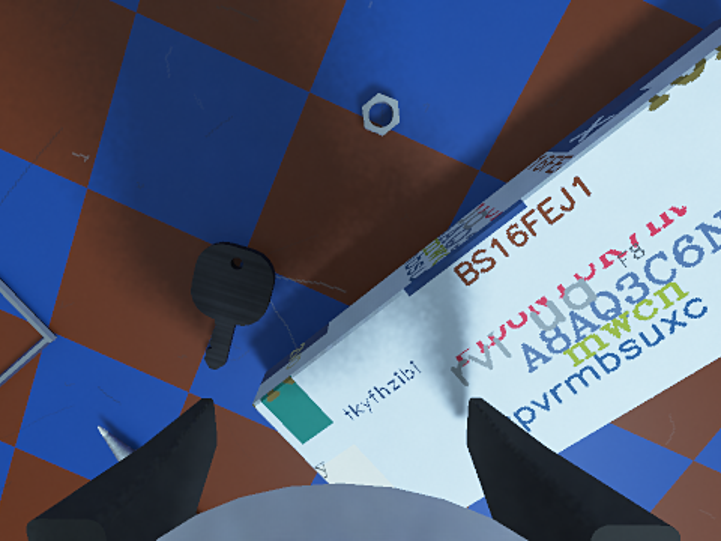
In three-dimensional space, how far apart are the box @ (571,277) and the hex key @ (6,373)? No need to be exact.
18 centimeters
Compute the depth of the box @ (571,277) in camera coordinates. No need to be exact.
12 centimeters
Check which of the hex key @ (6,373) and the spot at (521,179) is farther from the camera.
the hex key @ (6,373)
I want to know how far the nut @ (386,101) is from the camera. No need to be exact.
12 centimeters
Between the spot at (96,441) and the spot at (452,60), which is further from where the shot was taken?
the spot at (96,441)
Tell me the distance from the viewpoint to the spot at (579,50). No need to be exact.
13 centimeters
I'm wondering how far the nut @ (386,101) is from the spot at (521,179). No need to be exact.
4 centimeters
